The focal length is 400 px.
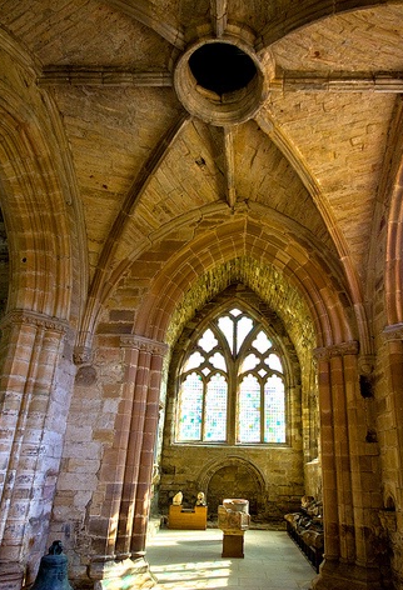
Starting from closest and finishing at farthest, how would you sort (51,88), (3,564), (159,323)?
(3,564) → (51,88) → (159,323)

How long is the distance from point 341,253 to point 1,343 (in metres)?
5.36

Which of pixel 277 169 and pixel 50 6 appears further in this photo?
pixel 277 169

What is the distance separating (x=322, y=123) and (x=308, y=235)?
6.31 feet

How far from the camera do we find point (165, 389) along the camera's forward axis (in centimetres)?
1232

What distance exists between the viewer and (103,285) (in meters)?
6.98

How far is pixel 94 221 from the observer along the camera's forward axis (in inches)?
272

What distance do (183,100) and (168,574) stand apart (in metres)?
6.86

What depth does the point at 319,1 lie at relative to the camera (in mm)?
4387

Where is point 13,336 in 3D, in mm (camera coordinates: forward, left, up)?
(5653, 2613, -589)

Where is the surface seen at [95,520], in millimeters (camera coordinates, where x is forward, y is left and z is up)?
(5697, 1511, -3237)

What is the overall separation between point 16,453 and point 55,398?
90cm

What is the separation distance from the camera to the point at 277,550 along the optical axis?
805 centimetres

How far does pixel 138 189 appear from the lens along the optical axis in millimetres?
6663

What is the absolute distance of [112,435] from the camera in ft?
20.2

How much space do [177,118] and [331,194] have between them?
2621 millimetres

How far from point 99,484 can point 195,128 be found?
5.49m

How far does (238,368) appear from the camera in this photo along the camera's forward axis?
515 inches

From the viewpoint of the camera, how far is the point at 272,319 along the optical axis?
13.4 meters

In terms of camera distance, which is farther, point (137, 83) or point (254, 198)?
point (254, 198)

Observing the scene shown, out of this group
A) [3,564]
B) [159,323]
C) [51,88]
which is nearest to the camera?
[3,564]

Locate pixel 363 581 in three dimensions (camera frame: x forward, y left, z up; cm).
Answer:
(498, -208, -369)

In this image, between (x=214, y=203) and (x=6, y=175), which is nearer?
(x=6, y=175)
